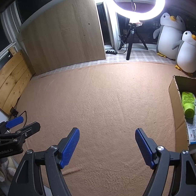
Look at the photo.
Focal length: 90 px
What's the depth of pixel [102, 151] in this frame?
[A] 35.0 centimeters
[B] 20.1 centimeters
B
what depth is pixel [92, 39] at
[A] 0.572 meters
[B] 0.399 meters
B
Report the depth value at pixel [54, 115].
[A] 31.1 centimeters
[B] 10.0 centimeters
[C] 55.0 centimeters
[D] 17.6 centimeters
A
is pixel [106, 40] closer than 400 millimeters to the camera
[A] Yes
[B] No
B
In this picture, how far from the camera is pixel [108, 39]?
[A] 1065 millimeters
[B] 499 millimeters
B
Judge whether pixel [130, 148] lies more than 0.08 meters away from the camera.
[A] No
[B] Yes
B
